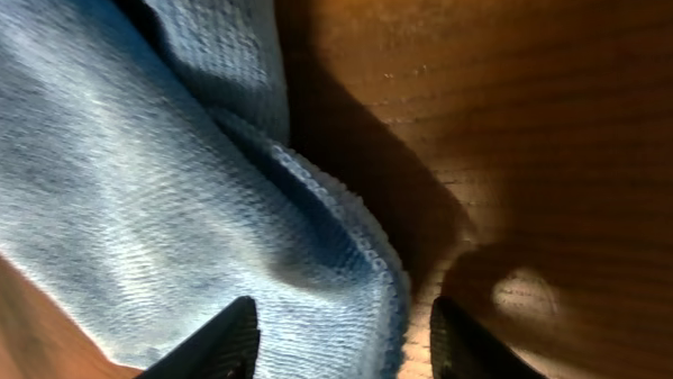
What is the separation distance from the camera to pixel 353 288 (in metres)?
0.10

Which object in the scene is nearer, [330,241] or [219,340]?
[219,340]

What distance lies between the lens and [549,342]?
3.27 inches

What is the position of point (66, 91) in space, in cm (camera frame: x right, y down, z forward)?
(-6.7, -2.4, 9.1)

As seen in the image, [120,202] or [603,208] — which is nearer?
[603,208]

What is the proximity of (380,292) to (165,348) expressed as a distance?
9.8cm

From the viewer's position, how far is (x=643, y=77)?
63 mm

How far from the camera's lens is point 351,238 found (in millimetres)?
88

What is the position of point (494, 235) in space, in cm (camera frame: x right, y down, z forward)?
(3.7, 1.1, 8.4)

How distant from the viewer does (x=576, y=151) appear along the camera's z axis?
0.232ft

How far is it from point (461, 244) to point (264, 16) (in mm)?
71

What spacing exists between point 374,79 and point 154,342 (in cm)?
12.6

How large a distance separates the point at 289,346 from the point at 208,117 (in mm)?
79

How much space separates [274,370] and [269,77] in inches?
4.05

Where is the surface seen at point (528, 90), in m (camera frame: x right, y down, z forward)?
(0.039, -0.020, 0.072)

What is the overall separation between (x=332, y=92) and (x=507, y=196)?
1.98 inches

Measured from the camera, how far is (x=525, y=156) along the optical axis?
7.6 cm

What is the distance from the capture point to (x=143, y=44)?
3.40 inches

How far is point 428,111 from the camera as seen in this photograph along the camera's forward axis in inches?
3.33

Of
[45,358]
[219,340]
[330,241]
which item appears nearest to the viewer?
[219,340]

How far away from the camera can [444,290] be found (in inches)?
3.72

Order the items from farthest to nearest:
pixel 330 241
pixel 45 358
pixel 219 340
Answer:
pixel 45 358, pixel 330 241, pixel 219 340
